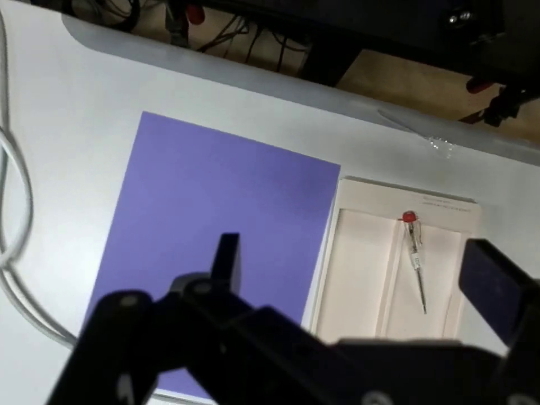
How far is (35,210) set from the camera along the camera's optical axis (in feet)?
1.64

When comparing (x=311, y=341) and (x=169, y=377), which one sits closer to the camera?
(x=311, y=341)

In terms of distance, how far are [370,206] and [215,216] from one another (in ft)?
0.63

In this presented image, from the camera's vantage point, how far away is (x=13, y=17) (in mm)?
506

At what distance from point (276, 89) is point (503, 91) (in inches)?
13.28

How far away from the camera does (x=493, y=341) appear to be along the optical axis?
20.93 inches

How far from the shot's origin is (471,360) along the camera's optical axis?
9.1 centimetres

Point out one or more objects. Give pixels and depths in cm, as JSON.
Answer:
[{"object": "screwdriver", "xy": [415, 247], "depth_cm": 50.8}, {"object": "tray", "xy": [381, 196], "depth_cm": 50.4}]

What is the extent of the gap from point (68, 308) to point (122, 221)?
12.2 centimetres

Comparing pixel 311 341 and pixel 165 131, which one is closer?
pixel 311 341

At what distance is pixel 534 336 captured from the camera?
89 millimetres

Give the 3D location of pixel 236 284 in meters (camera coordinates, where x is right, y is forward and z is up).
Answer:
(-0.011, 0.141, -0.028)

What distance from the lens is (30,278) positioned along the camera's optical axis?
1.634 ft

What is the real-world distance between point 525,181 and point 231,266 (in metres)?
0.55

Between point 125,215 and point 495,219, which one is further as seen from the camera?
point 495,219

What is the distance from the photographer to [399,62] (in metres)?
1.29

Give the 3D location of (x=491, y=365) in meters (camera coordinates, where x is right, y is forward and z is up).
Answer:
(0.048, 0.089, -0.035)

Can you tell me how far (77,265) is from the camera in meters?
0.50
